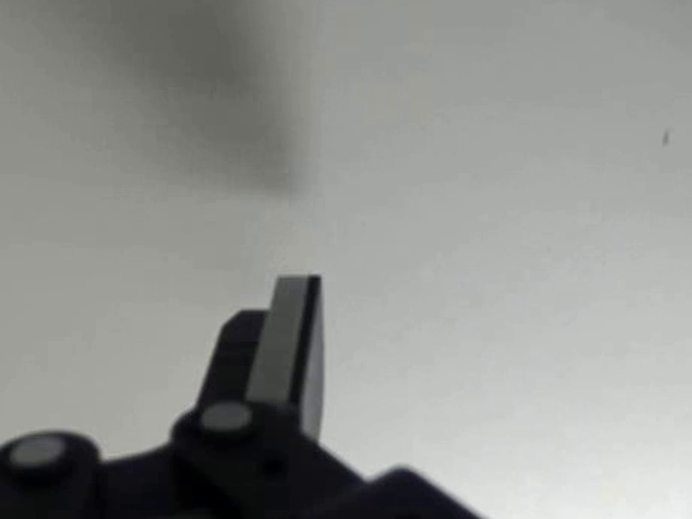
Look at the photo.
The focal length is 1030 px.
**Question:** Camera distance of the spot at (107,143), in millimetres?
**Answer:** The spot at (107,143) sits about 167 millimetres away.

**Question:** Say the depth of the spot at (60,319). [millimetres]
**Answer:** Estimated at 185 millimetres.

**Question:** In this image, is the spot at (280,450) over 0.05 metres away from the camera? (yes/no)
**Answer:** Yes

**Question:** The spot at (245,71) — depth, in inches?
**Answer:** Roughly 6.3 inches.

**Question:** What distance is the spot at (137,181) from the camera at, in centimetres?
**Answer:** 17.1 centimetres from the camera.

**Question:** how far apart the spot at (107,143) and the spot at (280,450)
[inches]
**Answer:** The distance is about 2.9 inches.

